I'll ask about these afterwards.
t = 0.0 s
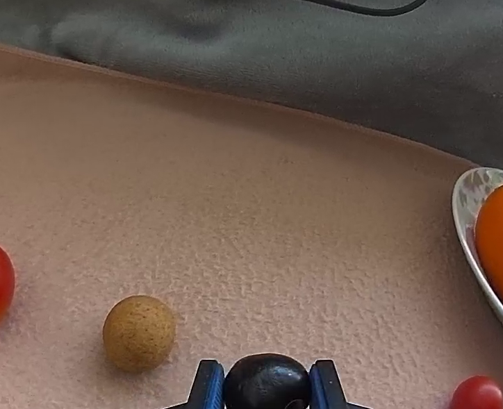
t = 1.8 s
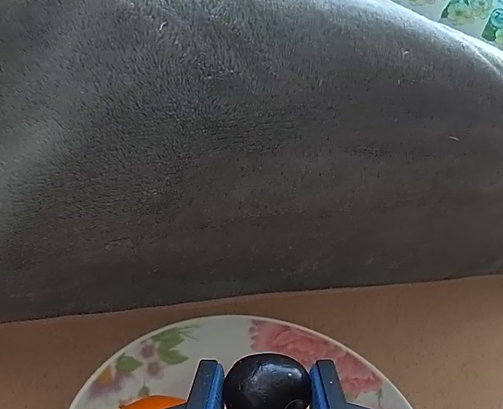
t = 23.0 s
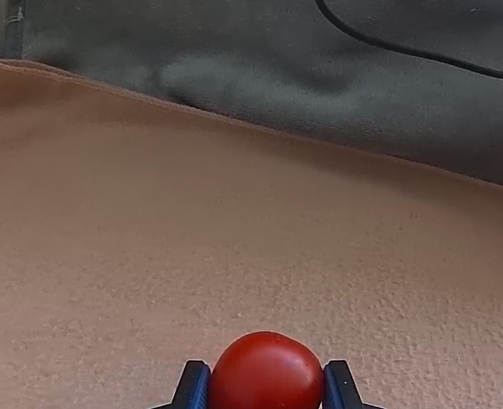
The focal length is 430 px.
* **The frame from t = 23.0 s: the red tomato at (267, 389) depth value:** 10.1 cm
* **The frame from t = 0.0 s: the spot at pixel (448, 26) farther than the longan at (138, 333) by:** 9.0 cm
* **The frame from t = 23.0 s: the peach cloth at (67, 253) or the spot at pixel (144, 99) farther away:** the spot at pixel (144, 99)
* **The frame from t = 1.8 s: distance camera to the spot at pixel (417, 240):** 26.5 cm
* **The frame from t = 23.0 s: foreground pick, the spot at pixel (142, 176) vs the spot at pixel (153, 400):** the spot at pixel (153, 400)
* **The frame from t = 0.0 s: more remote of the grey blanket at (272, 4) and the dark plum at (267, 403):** the grey blanket
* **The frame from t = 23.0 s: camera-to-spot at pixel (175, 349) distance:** 14.8 cm
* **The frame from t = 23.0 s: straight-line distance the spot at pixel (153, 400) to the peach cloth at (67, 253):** 7.6 cm
